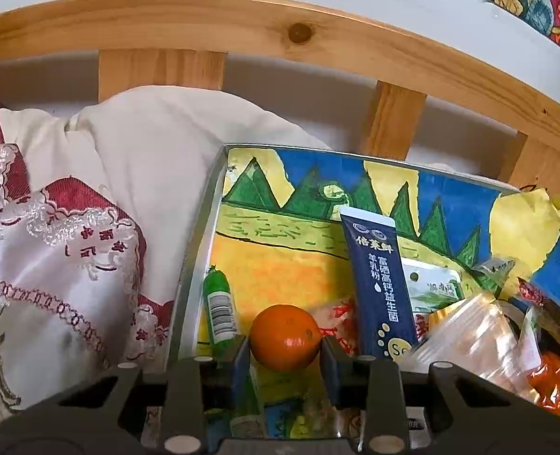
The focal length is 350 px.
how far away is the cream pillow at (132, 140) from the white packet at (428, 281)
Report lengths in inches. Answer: About 9.5 in apart.
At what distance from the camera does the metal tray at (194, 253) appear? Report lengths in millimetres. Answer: Around 213 mm.
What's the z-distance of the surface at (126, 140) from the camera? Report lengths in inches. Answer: Estimated at 9.2 in.
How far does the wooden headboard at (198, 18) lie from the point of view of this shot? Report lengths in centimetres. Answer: The wooden headboard at (198, 18) sits about 25.0 cm away.
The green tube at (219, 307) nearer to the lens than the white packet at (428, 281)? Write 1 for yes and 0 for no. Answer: 1
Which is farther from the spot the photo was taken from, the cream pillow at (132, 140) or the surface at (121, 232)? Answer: I'd go with the cream pillow at (132, 140).
